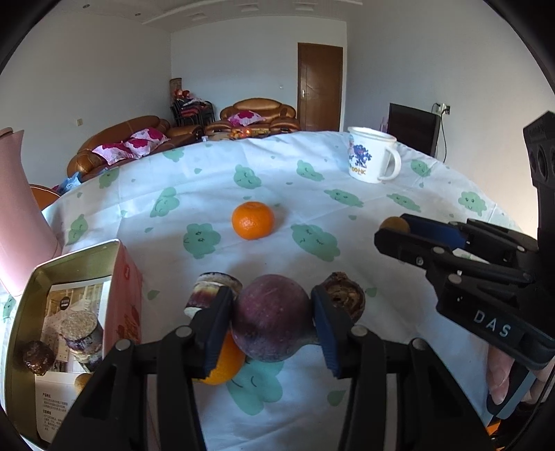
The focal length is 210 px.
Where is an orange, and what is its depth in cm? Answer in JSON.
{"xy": [253, 220], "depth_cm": 22.1}
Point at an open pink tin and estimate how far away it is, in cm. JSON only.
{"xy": [114, 278], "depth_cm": 13.0}
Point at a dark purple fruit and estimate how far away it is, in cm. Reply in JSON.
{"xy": [271, 317], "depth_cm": 9.4}
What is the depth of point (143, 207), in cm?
29.4
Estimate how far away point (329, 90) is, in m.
3.34
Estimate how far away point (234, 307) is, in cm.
10.5
